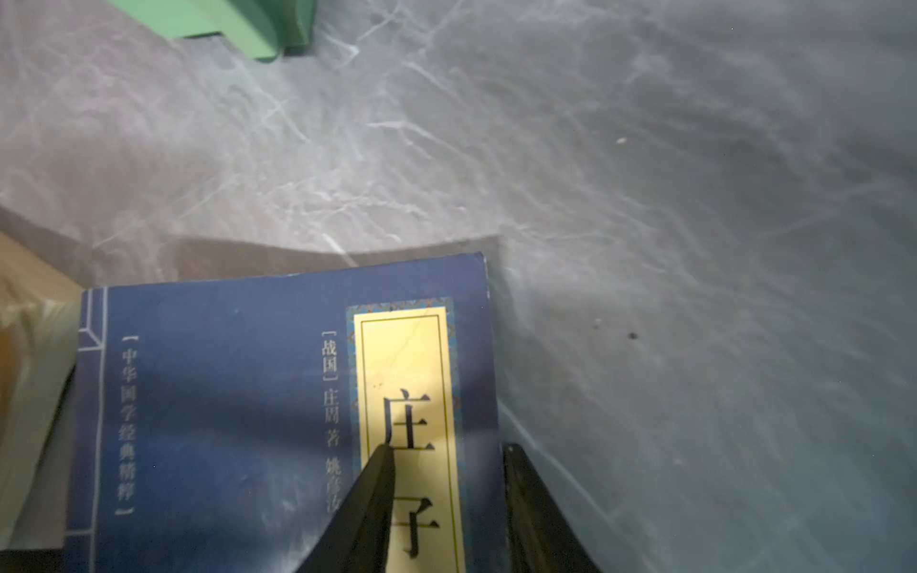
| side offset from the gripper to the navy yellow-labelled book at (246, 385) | 7.2 cm left |
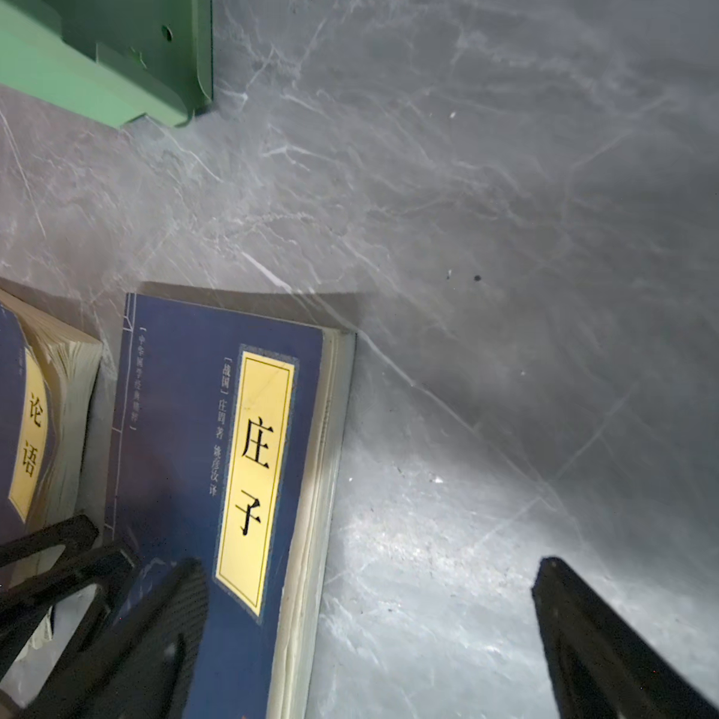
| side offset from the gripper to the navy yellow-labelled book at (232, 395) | 6.1 cm left |
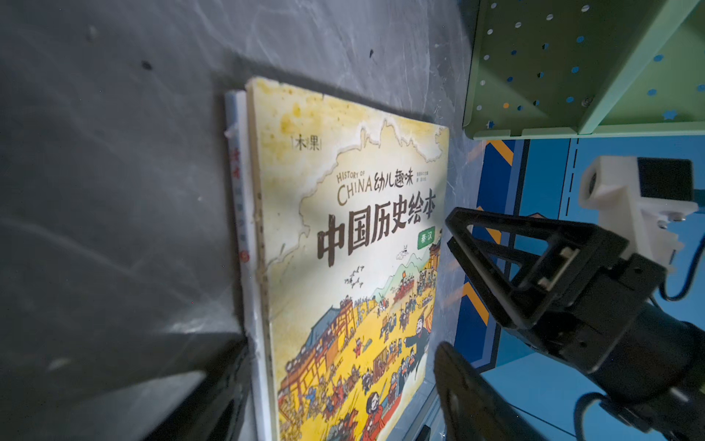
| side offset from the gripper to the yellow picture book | 0.3 cm left |
